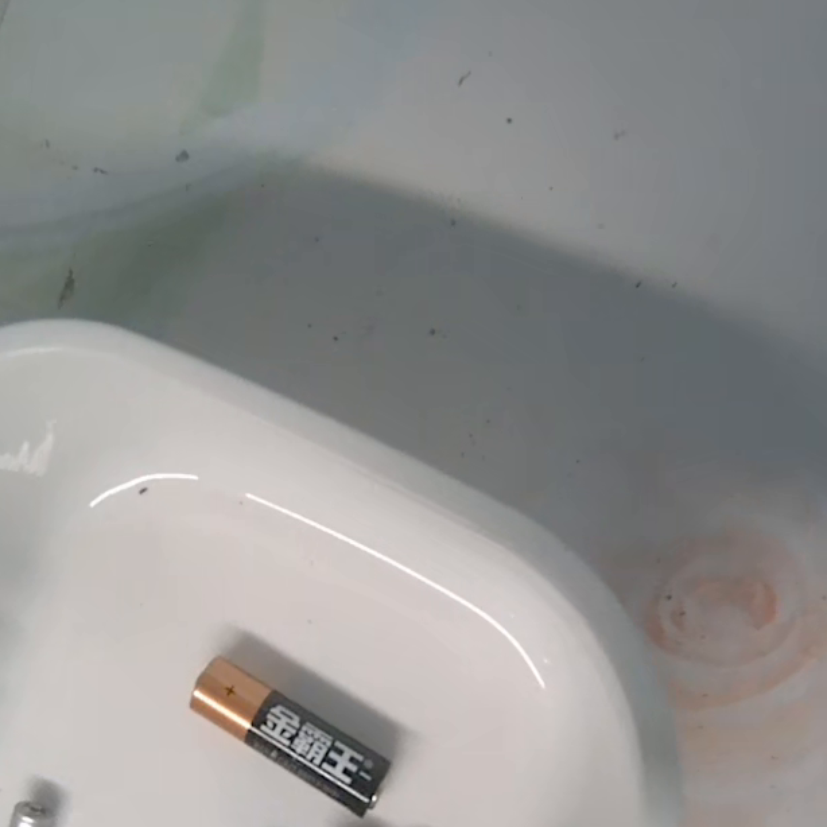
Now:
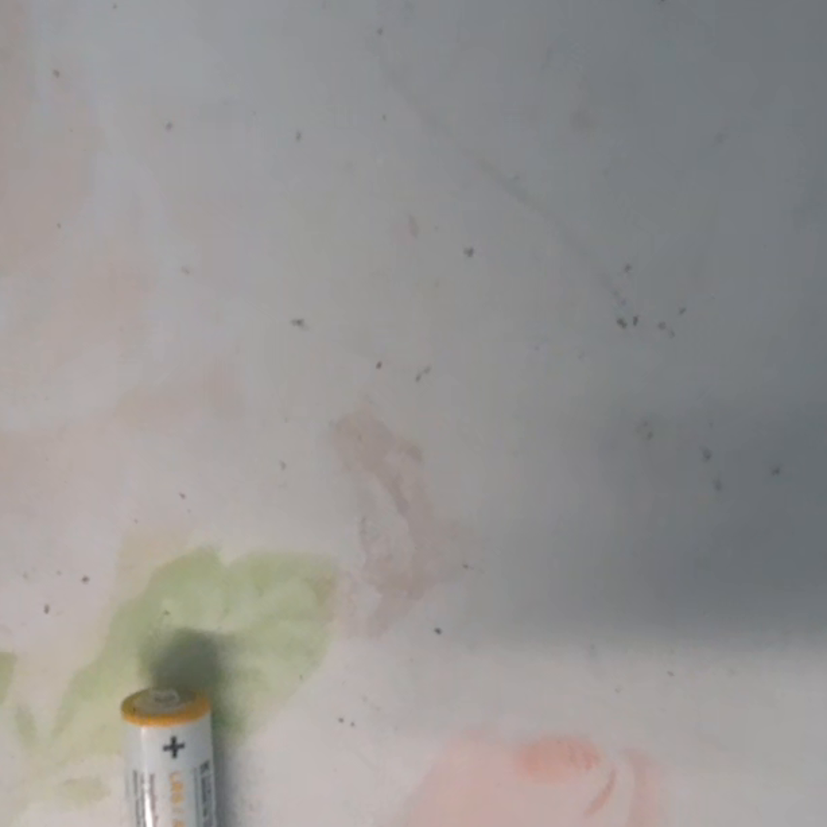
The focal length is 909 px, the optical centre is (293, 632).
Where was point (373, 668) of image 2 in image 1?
out of view
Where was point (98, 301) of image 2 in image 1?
out of view
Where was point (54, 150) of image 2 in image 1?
out of view
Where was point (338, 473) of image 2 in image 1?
out of view
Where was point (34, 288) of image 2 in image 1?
out of view
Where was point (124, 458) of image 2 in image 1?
out of view
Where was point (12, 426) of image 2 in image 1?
out of view
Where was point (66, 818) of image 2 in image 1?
out of view
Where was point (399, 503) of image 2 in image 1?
out of view
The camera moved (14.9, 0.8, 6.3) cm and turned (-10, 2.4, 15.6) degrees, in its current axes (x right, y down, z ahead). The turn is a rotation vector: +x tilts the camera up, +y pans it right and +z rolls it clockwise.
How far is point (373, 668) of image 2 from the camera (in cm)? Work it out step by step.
Match in image 1: out of view, so can't triangulate
Depth by eye ≈ 14.5 cm
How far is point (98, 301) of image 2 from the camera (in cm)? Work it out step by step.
Match in image 1: out of view, so can't triangulate
Depth by eye ≈ 13.7 cm
